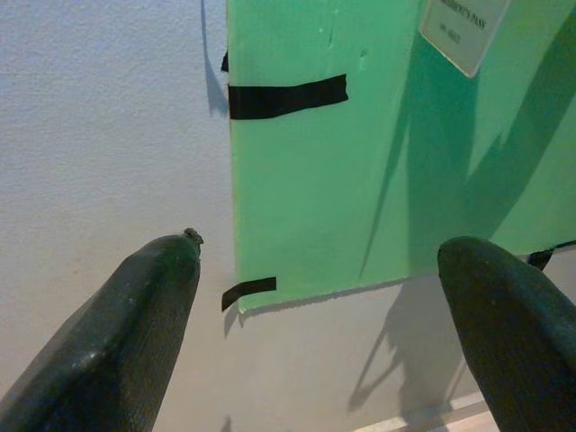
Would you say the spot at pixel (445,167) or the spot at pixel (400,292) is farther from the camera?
The spot at pixel (400,292) is the more distant one.
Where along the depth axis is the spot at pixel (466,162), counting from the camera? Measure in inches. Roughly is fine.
Roughly 11 inches.
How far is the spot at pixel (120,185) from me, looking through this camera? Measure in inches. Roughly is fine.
Around 8 inches.
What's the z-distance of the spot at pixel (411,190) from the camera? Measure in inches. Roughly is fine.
About 11 inches from the camera.
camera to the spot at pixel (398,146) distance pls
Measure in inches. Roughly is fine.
9 inches.
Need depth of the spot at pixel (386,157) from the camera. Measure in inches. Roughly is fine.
About 10 inches from the camera.
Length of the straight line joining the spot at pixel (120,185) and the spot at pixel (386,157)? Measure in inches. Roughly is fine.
It comes to 7 inches.
